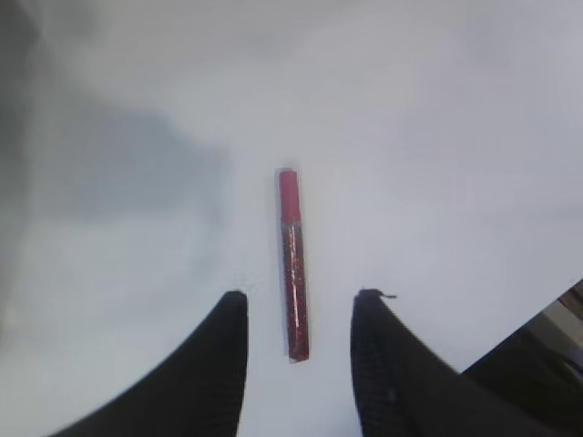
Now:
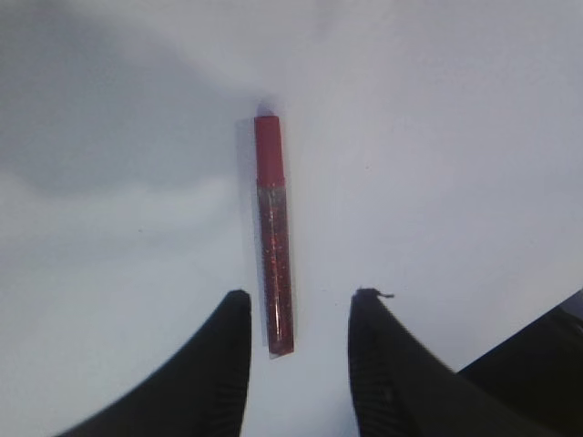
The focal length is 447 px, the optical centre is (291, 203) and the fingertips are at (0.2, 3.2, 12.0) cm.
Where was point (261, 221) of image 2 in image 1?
[284, 249]
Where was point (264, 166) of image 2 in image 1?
[285, 207]
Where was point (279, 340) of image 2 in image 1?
[297, 346]
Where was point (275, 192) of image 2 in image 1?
[294, 226]
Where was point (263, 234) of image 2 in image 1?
[285, 258]
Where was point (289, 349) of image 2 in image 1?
[305, 354]
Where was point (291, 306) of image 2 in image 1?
[306, 316]
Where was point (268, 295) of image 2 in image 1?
[288, 307]
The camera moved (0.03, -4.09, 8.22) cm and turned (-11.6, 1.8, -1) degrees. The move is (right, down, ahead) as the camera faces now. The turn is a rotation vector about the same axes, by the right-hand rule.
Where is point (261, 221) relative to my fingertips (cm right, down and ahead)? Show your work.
Same point in image 1: (284, 249)
Lens distortion: small
Without the rotation = (284, 249) rotated by (11.6, -1.8, 1) degrees = (270, 158)
Parallax in y = 158 - 221 = -63 px
Pixels from centre = 158 - 203 = -45 px
Depth = (focal length × move down - pixels from centre × move ahead) / parallax = (447 × (-4.09) - (-45) × 8.22) / (-63) = (-1828.23 - (-369.9)) / (-63) = -1458.33 / (-63) = 23.1 cm
Right of the camera = (x - centre x) × depth / focal length = (261 - 291) × 23.1 / 447 = -1.6 cm
Down from the camera = (y - centre y) × depth / focal length = (221 - 203) × 23.1 / 447 = 0.9 cm
From the fingertips = (right, down, depth) - fingertips = (-1.6, 0.9, 23.1) - (0.2, 3.2, 12.0) = (-1.8, -2.3, 11.1) cm
Would the fingertips close on that exact spot? no
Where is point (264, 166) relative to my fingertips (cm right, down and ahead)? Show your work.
Same point in image 1: (285, 207)
Lens distortion: small
Without the rotation = (285, 207) rotated by (11.6, -1.8, 1) degrees = (271, 115)
Parallax in y = 115 - 166 = -51 px
Pixels from centre = 115 - 203 = -88 px
Depth = (focal length × move down - pixels from centre × move ahead) / parallax = (447 × (-4.09) - (-88) × 8.22) / (-51) = (-1828.23 - (-723.36)) / (-51) = -1104.87 / (-51) = 21.7 cm
Right of the camera = (x - centre x) × depth / focal length = (264 - 291) × 21.7 / 447 = -1.3 cm
Down from the camera = (y - centre y) × depth / focal length = (166 - 203) × 21.7 / 447 = -1.8 cm
From the fingertips = (right, down, depth) - fingertips = (-1.3, -1.8, 21.7) - (0.2, 3.2, 12.0) = (-1.5, -5.0, 9.7) cm
Would the fingertips close on that exact spot? no
